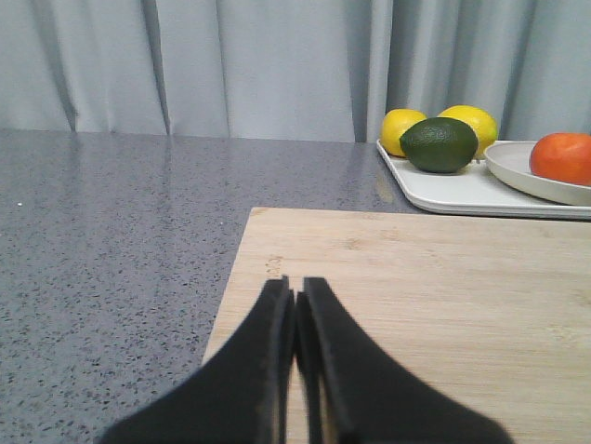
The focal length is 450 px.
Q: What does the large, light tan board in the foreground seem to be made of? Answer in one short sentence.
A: It seems to be made of wood.
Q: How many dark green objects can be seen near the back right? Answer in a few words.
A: Just one.
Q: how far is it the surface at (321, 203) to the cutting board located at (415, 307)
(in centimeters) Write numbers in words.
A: Twenty centimetres.
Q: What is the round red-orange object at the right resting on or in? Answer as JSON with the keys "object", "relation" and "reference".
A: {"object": "round red-orange object", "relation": "in", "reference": "shallow white dish"}
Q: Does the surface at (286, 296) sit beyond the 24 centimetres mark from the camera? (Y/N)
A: N.
